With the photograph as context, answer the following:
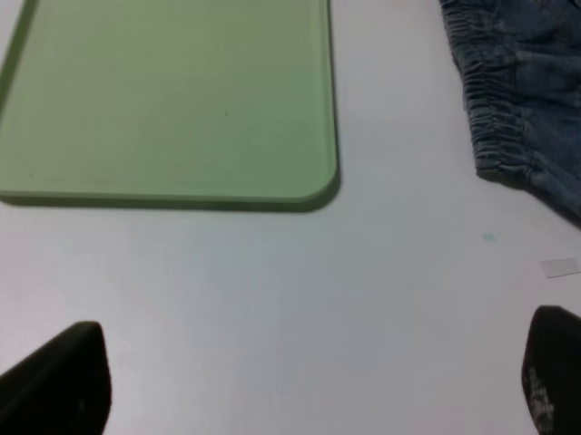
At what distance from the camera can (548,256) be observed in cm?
35.7

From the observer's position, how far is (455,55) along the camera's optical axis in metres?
0.423

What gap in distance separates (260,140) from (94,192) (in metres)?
0.111

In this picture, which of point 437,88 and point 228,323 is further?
point 437,88

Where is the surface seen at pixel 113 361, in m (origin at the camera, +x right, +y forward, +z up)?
(-0.033, 0.100, -0.025)

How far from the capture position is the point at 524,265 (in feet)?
1.152

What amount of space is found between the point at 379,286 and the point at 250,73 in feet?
0.594

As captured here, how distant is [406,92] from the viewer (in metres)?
0.418

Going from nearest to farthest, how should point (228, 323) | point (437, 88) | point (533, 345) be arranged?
point (533, 345)
point (228, 323)
point (437, 88)

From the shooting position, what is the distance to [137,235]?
336 millimetres

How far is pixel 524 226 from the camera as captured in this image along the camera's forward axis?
1.200 ft

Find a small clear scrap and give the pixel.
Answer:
[558, 266]

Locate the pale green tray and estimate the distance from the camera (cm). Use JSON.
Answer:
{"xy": [173, 101], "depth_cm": 37.9}

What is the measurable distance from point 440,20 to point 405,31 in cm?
3.5

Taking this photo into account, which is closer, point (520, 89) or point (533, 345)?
point (533, 345)

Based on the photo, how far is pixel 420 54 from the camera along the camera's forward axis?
43.8 centimetres

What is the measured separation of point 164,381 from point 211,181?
0.126m

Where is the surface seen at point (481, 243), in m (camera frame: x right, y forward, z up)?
(0.121, 0.356, -0.014)

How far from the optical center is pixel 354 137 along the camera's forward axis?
0.390m
